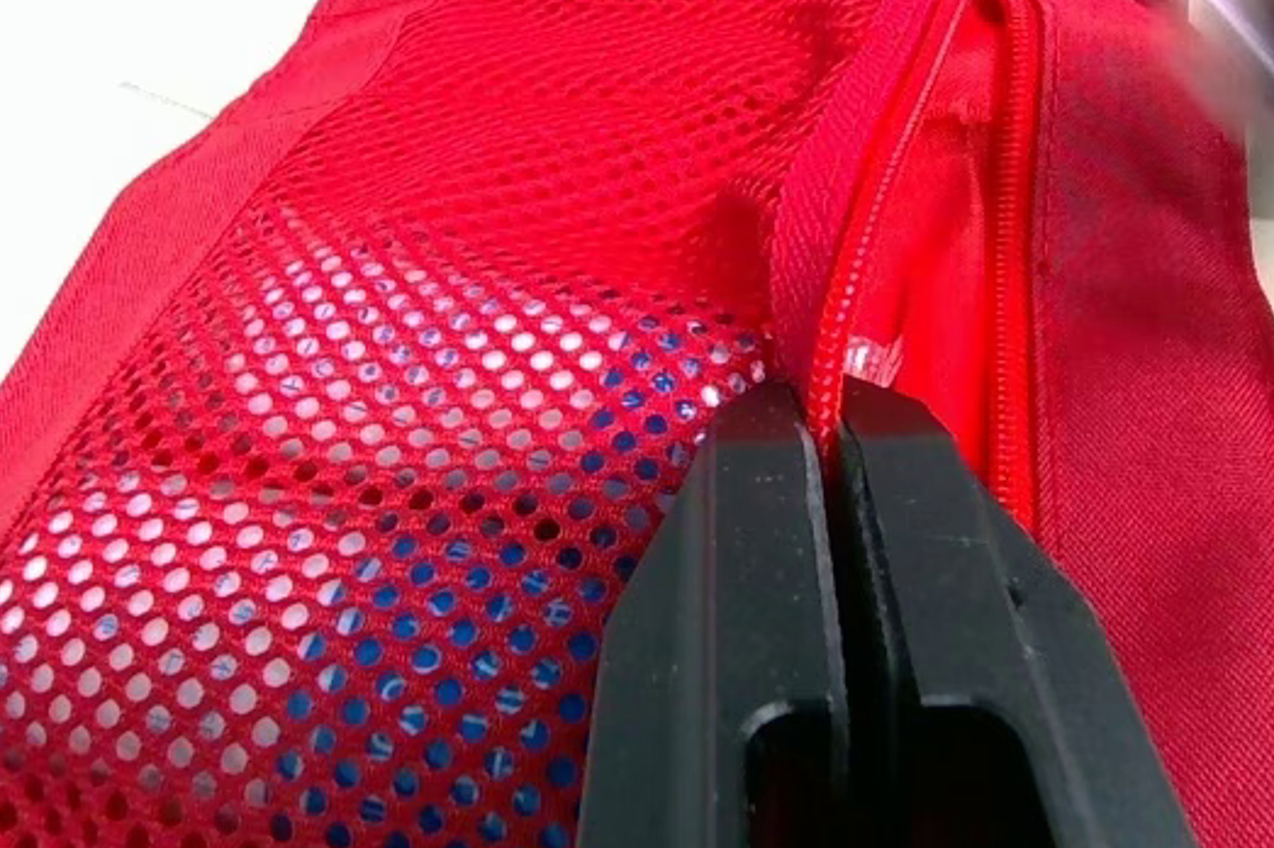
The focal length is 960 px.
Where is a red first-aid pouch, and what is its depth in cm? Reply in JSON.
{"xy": [734, 59], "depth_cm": 13.7}
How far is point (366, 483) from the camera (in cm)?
9.8
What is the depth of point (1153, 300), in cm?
12.8
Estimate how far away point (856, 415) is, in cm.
7.8
